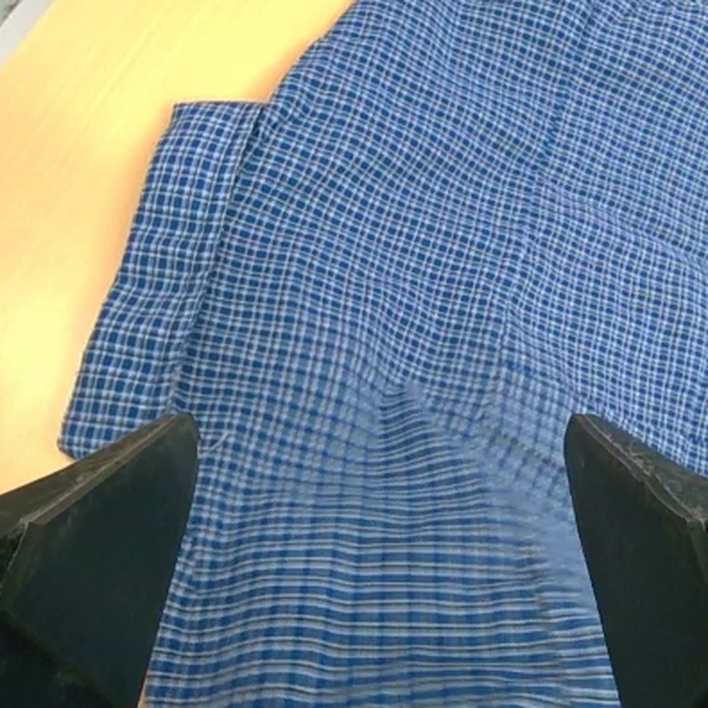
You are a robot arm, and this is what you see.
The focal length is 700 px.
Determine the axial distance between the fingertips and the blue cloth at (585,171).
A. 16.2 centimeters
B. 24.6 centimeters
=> B
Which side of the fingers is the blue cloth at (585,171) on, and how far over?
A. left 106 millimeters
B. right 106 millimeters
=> B
